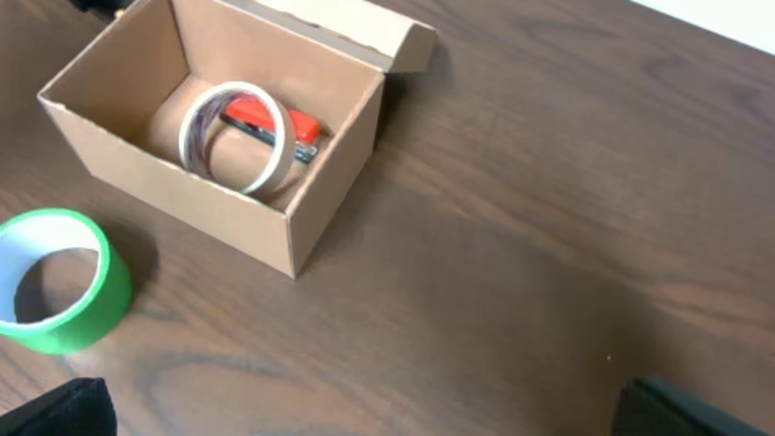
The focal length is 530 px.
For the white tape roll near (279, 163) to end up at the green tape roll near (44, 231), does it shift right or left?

left

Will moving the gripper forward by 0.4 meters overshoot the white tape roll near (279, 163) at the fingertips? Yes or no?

yes

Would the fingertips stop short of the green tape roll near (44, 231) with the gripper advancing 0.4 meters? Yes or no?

no

